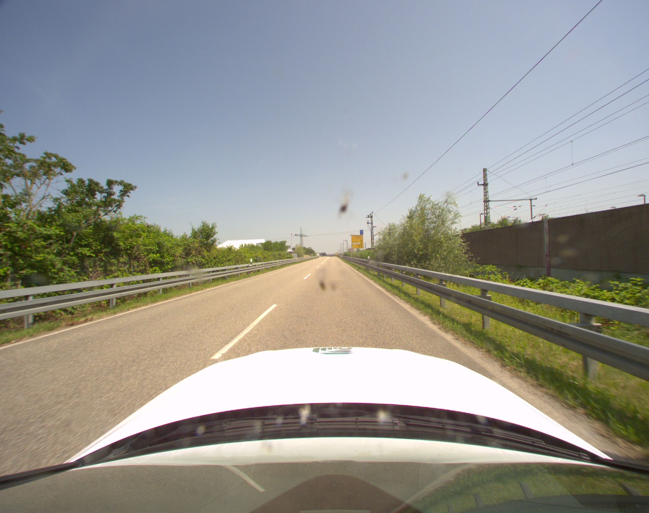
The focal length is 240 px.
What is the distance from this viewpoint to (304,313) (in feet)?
20.3

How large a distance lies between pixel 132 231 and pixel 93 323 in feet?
17.6

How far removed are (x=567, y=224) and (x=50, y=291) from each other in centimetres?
1744

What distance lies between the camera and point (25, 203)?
243 inches

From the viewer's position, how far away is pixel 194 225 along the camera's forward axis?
1412 centimetres

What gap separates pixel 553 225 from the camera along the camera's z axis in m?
10.9

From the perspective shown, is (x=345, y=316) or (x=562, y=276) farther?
(x=562, y=276)

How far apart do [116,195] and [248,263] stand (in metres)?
15.0

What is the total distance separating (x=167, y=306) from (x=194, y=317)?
7.27 ft

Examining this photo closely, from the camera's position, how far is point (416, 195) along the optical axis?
15911mm

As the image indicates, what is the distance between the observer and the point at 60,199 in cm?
777

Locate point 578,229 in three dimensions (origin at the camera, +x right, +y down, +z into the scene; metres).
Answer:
(10.07, -1.02, 9.79)

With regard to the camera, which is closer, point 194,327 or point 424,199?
point 194,327

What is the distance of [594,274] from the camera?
926 centimetres

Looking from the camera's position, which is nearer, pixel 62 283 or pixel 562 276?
pixel 62 283

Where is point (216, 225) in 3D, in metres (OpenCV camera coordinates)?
(-7.34, -1.93, 15.88)

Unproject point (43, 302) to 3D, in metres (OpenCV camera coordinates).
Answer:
(-6.34, 1.05, 5.39)

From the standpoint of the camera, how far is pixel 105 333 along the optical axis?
4.89m

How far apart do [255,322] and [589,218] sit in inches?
501

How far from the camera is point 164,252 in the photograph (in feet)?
38.2

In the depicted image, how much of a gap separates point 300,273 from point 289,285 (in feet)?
24.3

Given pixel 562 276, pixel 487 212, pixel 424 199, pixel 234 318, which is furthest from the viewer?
pixel 487 212

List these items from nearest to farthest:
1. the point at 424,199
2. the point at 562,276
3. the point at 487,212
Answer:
the point at 562,276 → the point at 424,199 → the point at 487,212
